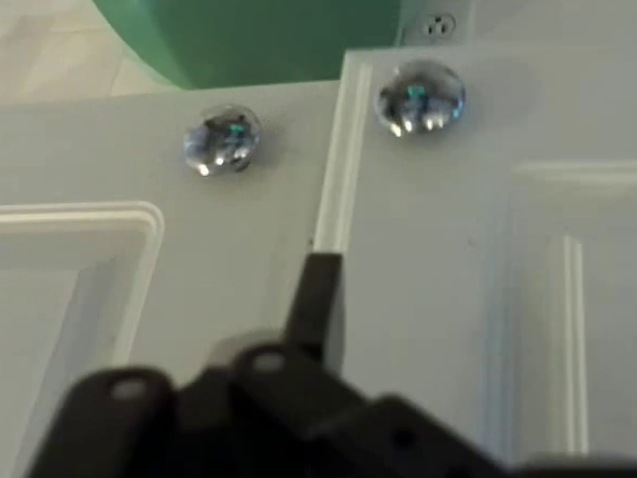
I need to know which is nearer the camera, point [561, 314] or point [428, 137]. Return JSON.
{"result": "point [561, 314]"}
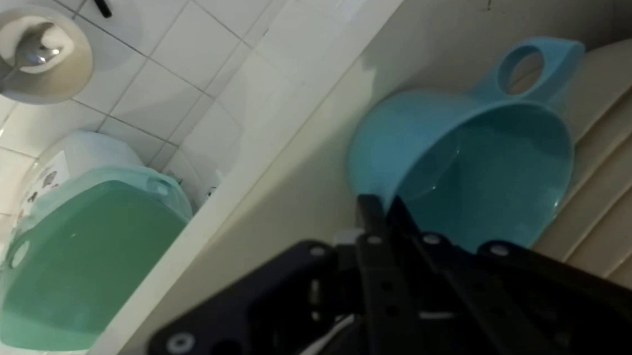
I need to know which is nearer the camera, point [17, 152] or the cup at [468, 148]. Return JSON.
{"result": "cup at [468, 148]"}
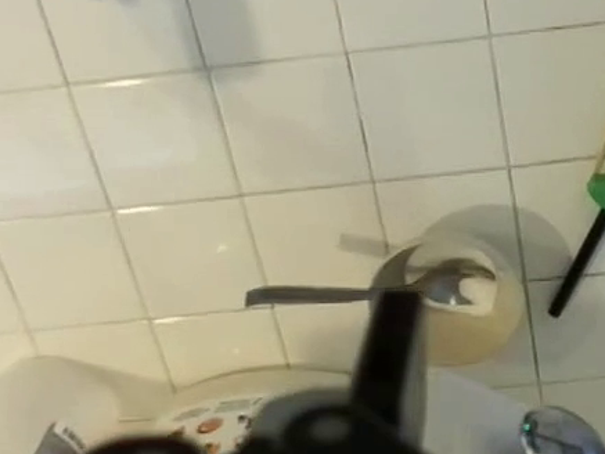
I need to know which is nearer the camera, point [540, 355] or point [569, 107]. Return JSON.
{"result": "point [569, 107]"}
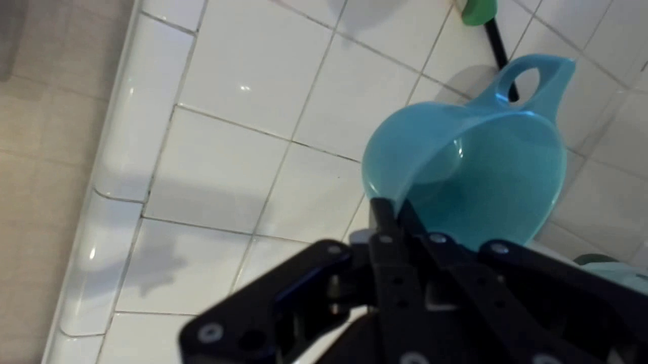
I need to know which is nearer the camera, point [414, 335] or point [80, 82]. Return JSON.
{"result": "point [414, 335]"}
